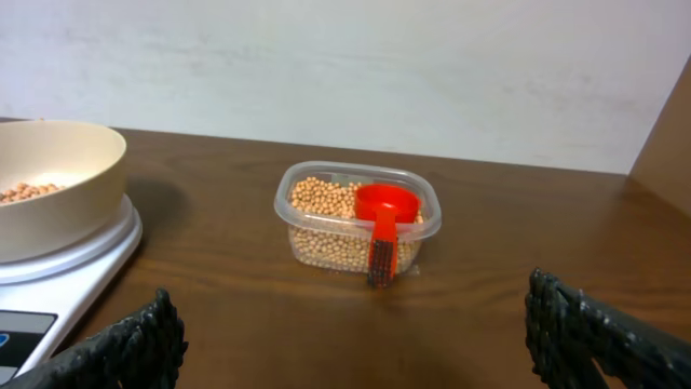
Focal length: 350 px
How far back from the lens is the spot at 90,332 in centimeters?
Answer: 26.8 cm.
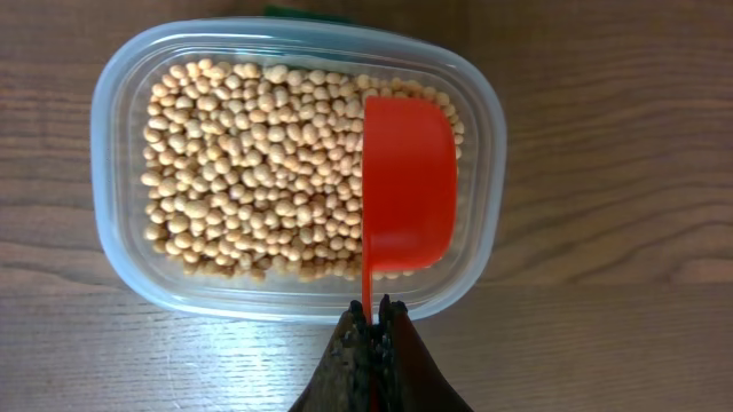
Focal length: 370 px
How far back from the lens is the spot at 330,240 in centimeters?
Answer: 17.8 cm.
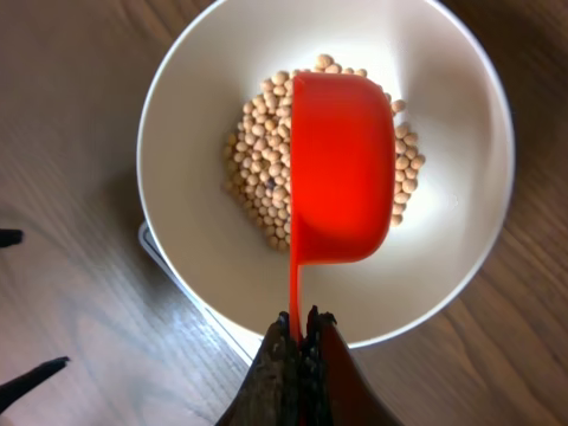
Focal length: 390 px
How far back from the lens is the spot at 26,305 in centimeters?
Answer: 35.3 cm.
